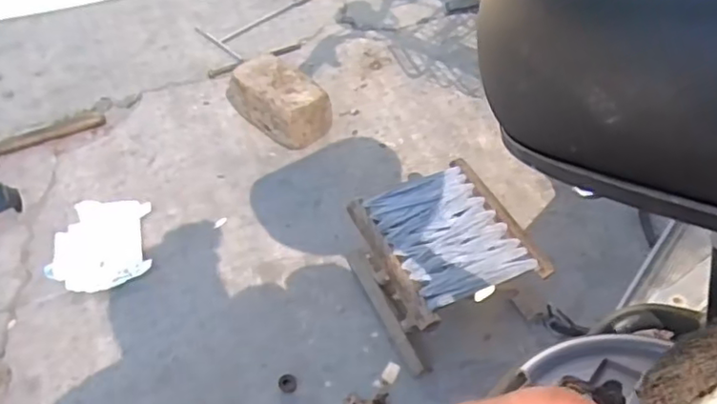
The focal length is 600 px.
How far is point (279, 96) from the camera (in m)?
1.165
